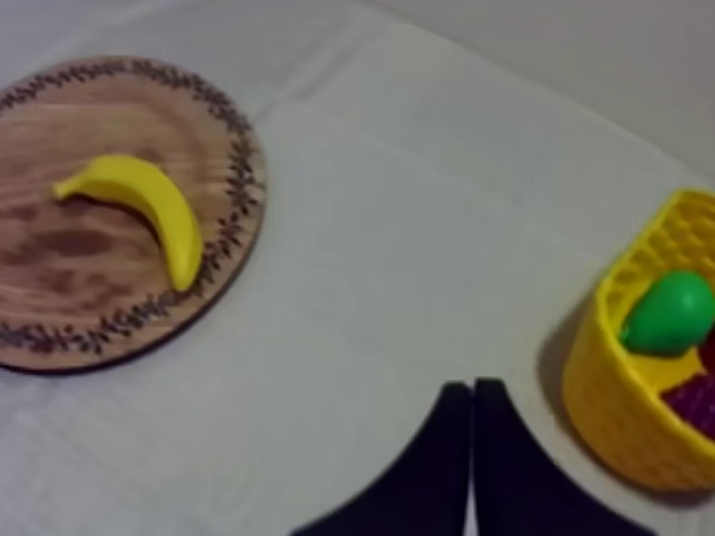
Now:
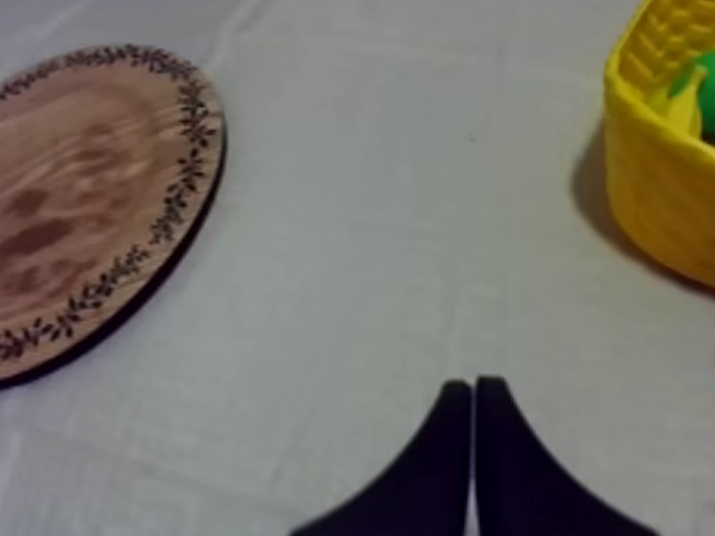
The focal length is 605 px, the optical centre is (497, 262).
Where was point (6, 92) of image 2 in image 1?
[71, 74]
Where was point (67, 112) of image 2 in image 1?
[128, 121]
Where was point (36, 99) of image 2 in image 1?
[102, 93]
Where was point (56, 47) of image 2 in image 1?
[131, 39]
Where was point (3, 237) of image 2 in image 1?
[45, 229]
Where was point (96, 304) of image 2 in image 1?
[126, 332]
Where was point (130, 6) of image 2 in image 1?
[209, 25]
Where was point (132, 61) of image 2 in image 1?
[194, 94]
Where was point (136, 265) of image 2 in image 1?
[167, 310]
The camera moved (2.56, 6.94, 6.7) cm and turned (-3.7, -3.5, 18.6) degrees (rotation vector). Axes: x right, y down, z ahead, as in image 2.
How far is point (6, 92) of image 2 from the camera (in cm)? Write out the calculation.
In image 1: (71, 74)
Lens distortion: too large to triangulate
Depth by eye ≈ 36.6 cm
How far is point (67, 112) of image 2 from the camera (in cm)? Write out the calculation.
In image 1: (128, 121)
Lens distortion: too large to triangulate
Depth by eye ≈ 36.2 cm
